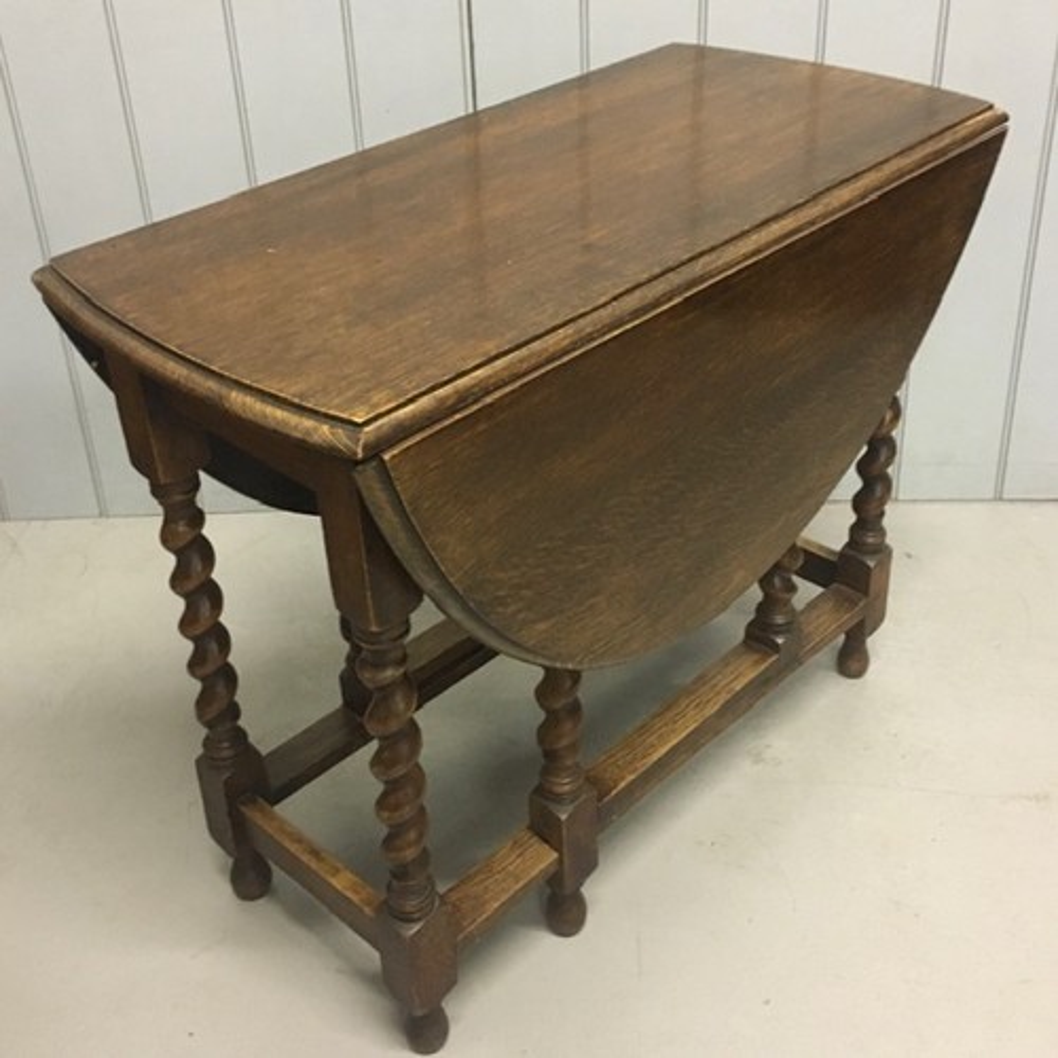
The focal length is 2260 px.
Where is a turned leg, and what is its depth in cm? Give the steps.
Pixel: (219, 686)
Edges: (176, 483), (248, 898)
Size in the image = sqrt((248 - 176)^2 + (898 - 483)^2) = 421 px
Real size ≈ 48.0 cm
Depth = focal length * real size / size in the image = 2260 * 48.0 / 421 = 257.7 cm
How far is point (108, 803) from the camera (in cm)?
289.1
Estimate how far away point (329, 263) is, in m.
2.330
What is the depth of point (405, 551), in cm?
213.3
